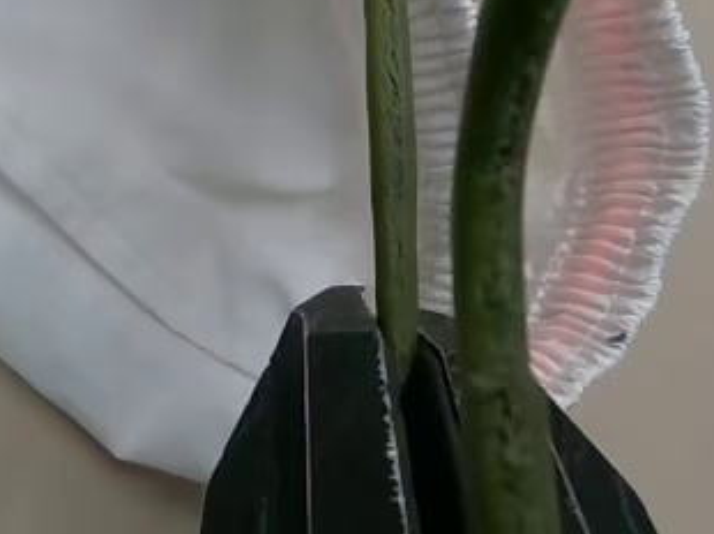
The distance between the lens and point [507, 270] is 2.5 inches.
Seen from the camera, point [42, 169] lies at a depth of 6.9 inches.
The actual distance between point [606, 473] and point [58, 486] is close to 5.2 inches.
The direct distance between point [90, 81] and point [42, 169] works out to 0.9 inches.
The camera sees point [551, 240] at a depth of 5.5 inches.
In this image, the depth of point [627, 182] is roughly 5.4 inches.
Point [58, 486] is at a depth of 6.8 inches.
